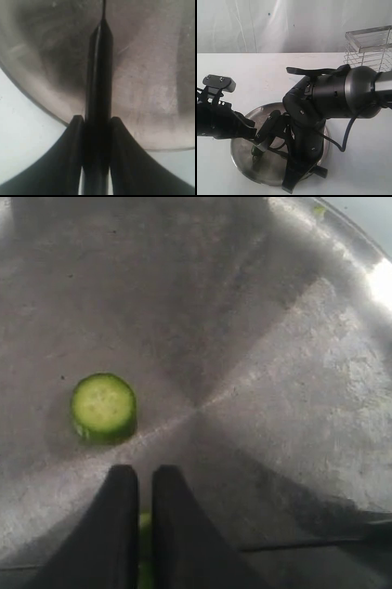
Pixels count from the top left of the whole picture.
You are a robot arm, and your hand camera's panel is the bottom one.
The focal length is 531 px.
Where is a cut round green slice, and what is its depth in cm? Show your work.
Pixel: (104, 408)
Endpoints: (103, 373), (103, 444)
Size in the image = 444 - 373 = 71 px
Physical size ≈ 2.7 cm
Distance = focal length · physical size / size in the image = 531 · 2.7 / 71 = 20.2 cm
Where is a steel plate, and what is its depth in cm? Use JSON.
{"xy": [282, 343], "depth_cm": 25.2}
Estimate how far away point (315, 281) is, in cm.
27.3
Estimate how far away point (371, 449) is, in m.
0.240
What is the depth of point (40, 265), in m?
0.233
